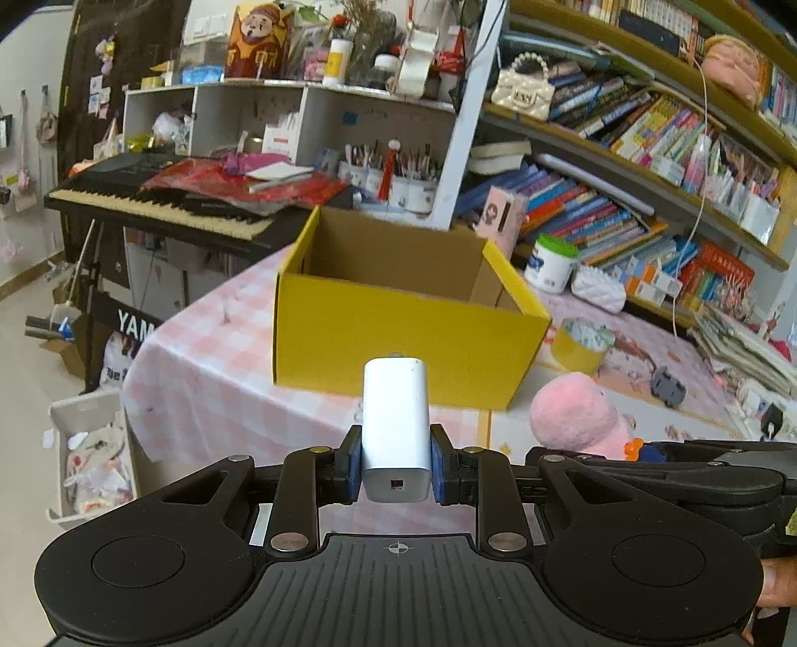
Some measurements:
If the robot picked up the white plug charger, which horizontal direction would it need to carry it to reach the white bin @ x=92, y=463? -> Left
If the robot picked up the keyboard piano and carried it over to the open yellow cardboard box @ x=399, y=344, would it move up or down in the image? -> Down
The keyboard piano: which way does the white plug charger have to move to get there, right or left? -> Left
